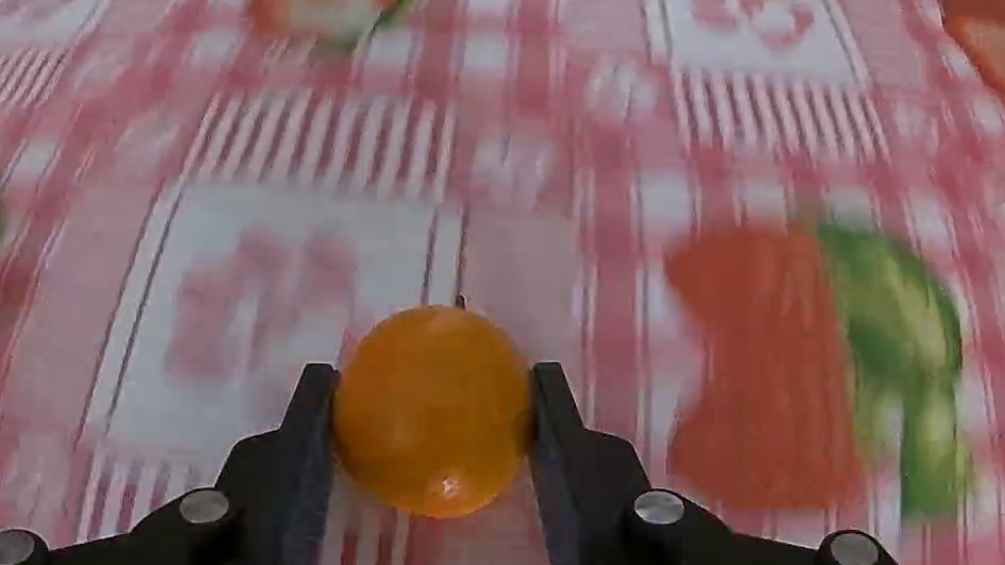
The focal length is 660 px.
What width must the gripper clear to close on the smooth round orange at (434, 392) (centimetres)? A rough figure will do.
3 cm
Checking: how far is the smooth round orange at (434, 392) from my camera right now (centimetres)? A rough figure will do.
10 cm
